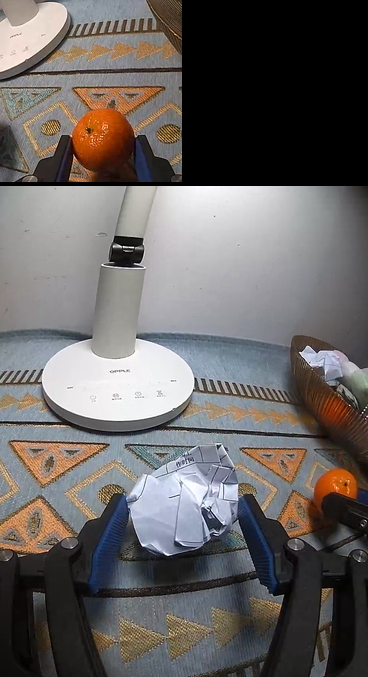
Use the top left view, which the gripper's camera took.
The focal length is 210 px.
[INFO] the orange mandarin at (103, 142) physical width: 0.04 m
